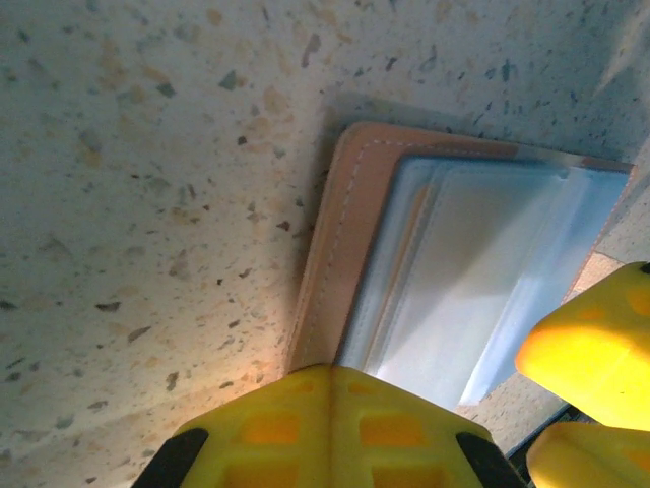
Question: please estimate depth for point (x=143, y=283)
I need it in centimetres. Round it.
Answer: 6 cm

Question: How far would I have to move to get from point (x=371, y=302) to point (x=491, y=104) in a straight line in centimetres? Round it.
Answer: 5 cm

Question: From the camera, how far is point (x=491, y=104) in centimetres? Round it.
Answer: 9 cm

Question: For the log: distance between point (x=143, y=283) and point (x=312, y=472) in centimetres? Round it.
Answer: 4 cm

